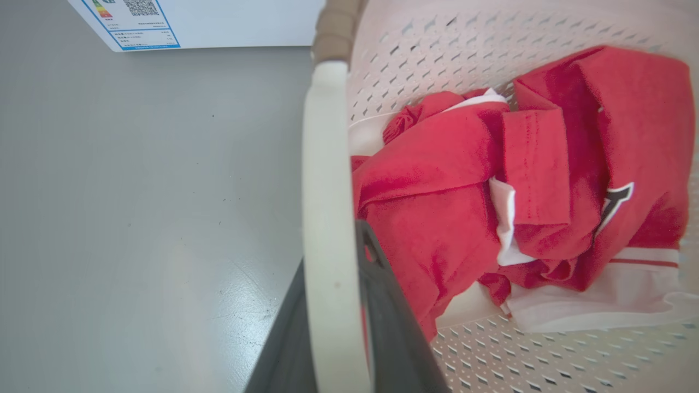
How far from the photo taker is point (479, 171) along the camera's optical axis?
0.14 meters

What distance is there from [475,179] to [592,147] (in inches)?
3.50

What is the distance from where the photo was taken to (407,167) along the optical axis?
136 millimetres

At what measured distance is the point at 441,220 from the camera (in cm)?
13.5

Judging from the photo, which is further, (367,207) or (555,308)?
(555,308)

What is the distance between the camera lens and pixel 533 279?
0.19 meters

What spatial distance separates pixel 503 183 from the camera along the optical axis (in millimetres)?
143

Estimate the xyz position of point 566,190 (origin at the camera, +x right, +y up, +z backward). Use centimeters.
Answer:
(12.0, 0.0, -14.0)

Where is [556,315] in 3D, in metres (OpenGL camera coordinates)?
(0.150, -0.090, -0.182)

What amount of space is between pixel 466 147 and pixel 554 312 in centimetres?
14.5

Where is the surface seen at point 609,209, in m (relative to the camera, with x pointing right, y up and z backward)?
(0.162, -0.012, -0.156)

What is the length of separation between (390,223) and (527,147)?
0.281 ft

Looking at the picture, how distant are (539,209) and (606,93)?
0.08 m

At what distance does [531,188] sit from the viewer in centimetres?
14.0

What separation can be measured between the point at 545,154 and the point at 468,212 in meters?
0.05

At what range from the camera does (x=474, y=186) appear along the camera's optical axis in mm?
146

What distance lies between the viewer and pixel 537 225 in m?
0.15

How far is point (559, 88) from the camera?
0.16 metres

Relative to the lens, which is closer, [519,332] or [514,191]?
[514,191]

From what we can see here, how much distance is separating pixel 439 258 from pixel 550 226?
7.6 centimetres
